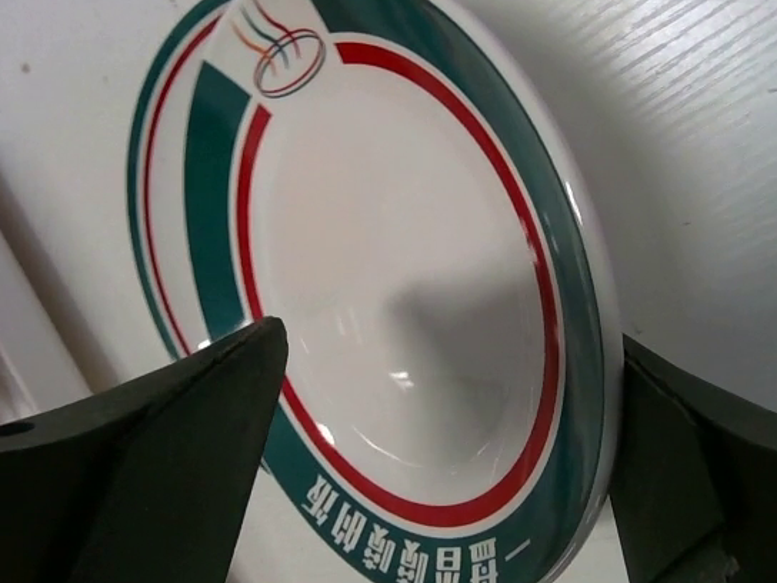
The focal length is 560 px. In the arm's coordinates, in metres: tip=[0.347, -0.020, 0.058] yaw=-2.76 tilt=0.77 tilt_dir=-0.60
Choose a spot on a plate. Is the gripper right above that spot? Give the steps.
Plate: pixel (353, 172)
Where the gripper would land: (491, 295)
Gap right in the image ≈ -0.053 m
Gap up in the image ≈ 0.036 m
Image right, in the arm's axes = (cos(yaw), sin(yaw)) = (cos(-2.76), sin(-2.76)) = (-0.928, -0.372)
Image up, in the arm's axes = (-sin(yaw), cos(yaw)) = (0.372, -0.928)
Move = gap right × image right + gap up × image up = -0.053 × (-0.928, -0.372) + 0.036 × (0.372, -0.928) = (0.063, -0.014) m
Goal = tip + move = (0.347, -0.020) + (0.063, -0.014) = (0.410, -0.034) m
Length of the move = √(0.063² + (-0.014)²) = 0.065 m
Lined up (within 0.02 m)? 0.065 ≥ 0.02, so no
